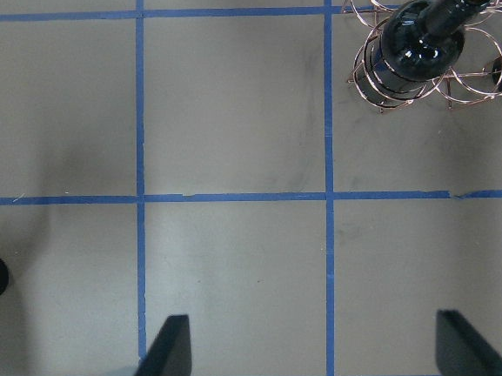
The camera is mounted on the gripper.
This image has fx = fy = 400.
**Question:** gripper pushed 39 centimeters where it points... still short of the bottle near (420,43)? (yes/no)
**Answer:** no

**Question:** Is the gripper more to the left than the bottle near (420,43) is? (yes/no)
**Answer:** yes

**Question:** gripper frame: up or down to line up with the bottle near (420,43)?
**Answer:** up

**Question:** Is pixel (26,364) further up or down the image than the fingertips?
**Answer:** down

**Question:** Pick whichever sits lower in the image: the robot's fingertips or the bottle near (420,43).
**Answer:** the robot's fingertips

